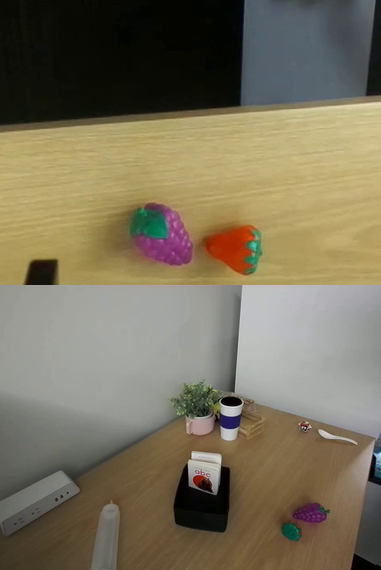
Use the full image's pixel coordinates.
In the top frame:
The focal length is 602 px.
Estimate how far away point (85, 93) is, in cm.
131.4
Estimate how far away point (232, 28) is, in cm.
129.3
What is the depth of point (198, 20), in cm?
127.5
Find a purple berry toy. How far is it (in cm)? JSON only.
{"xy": [164, 237], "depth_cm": 52.8}
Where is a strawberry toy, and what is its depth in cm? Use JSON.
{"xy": [236, 249], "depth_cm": 55.4}
